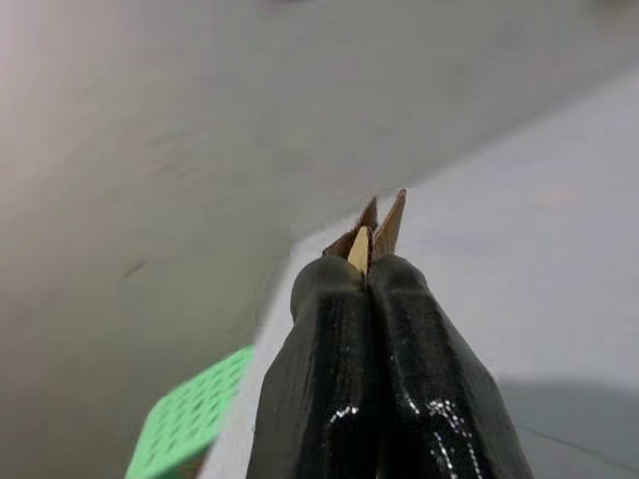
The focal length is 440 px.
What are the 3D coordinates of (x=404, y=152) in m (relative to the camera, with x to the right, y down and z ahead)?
(0.169, -0.171, 0.870)

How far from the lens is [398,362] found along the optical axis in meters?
0.06

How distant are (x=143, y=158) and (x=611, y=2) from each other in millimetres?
959

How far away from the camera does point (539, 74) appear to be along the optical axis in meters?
0.84

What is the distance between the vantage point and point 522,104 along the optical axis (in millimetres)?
850

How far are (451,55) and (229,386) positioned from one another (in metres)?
0.76

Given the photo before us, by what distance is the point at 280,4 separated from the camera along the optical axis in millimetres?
830

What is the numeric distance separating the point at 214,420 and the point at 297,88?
62.7 centimetres

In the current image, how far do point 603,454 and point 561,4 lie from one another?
898mm

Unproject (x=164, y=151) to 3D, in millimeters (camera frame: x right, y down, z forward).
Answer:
(-312, -177, 898)

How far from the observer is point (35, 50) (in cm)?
86.9

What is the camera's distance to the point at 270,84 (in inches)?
33.64

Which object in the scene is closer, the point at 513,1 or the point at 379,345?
the point at 379,345

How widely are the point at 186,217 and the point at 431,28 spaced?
0.61 metres

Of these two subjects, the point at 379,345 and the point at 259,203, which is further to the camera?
the point at 259,203

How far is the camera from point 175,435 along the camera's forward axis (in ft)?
2.60

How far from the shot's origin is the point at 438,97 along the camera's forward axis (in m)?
0.85

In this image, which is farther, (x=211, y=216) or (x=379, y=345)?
(x=211, y=216)

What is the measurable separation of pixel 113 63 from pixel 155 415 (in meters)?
0.70

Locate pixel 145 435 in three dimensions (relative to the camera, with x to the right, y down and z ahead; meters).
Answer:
(-0.336, 0.377, 0.854)

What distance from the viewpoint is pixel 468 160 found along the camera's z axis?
2.792 feet
